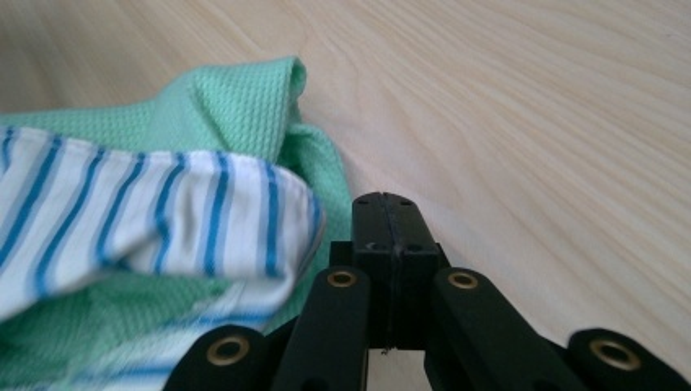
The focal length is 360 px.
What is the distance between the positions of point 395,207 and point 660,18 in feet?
0.656

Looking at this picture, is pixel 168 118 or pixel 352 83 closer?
pixel 168 118

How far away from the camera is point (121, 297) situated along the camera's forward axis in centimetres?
9.3

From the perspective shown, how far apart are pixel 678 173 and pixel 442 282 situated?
5.57 inches

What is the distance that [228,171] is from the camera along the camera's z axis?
0.095m

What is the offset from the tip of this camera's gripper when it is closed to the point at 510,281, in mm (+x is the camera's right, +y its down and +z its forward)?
(51, 24, 14)

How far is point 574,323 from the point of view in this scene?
0.392 ft

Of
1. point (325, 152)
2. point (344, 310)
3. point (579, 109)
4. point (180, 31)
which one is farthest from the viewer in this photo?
point (180, 31)

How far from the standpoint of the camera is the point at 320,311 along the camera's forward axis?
5.9 cm

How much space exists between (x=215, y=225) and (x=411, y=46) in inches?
5.52

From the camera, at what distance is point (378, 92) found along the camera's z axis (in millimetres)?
168

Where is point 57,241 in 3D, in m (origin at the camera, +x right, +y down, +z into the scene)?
(-0.074, 0.012, 0.090)

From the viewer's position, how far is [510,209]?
0.139m

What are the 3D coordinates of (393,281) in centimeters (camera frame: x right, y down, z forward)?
(1.0, 1.8, 7.4)

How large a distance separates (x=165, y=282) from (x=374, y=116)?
0.356 feet

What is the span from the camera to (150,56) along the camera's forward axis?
0.185 meters

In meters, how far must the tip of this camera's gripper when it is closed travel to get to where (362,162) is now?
0.043

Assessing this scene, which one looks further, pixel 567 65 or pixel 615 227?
pixel 567 65

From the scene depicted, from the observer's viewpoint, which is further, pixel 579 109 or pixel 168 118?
pixel 579 109

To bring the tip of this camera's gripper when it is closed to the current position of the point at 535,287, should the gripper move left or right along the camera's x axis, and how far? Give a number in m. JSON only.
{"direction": "right", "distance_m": 0.059}

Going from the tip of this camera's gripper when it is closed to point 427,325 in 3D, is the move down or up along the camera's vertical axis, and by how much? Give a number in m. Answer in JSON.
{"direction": "down", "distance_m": 0.020}

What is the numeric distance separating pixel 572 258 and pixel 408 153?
73 mm

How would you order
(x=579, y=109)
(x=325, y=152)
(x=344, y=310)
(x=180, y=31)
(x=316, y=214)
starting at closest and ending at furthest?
1. (x=344, y=310)
2. (x=316, y=214)
3. (x=325, y=152)
4. (x=579, y=109)
5. (x=180, y=31)

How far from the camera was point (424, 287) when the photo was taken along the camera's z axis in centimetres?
7.3

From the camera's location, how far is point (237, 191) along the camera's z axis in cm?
9.2

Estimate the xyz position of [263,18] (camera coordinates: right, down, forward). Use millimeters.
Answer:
(-45, -97, 194)

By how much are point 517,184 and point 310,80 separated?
10.5cm
